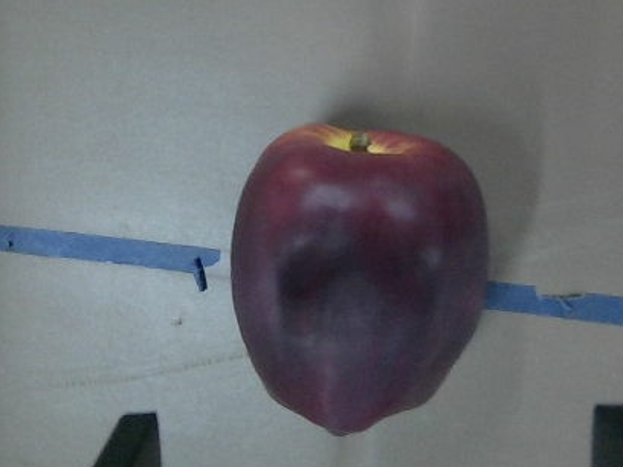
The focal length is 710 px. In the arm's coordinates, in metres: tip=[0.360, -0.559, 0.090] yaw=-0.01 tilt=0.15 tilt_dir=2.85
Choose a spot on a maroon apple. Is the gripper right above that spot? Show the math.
Maroon apple: pixel (359, 276)
Spot straight below the gripper: (379, 378)
Error right in the image ~ -0.004 m
Error up in the image ~ 0.028 m
Image right, in the arm's axes = (cos(yaw), sin(yaw)) = (cos(-0.01), sin(-0.01)) = (1.000, -0.010)
Image up, in the arm's axes = (-sin(yaw), cos(yaw)) = (0.010, 1.000)
Move = error right * image right + error up * image up = -0.004 * (1.000, -0.010) + 0.028 * (0.010, 1.000) = (-0.004, 0.028) m
Goal = tip + move = (0.360, -0.559) + (-0.004, 0.028) = (0.356, -0.531) m
Length of the move = sqrt((-0.004)**2 + 0.028**2) = 0.028 m
Lined up (within 0.02 m)? 0.028 >= 0.02, so no
